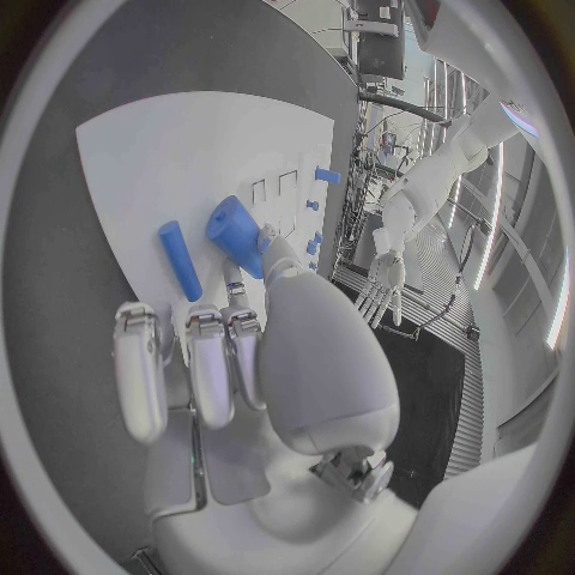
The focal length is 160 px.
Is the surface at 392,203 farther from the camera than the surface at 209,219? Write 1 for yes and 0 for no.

1

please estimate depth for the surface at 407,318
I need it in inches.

40.5

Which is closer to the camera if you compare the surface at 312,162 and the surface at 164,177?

surface at 164,177

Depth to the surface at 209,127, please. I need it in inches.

3.4

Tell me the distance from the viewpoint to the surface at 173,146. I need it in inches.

2.9

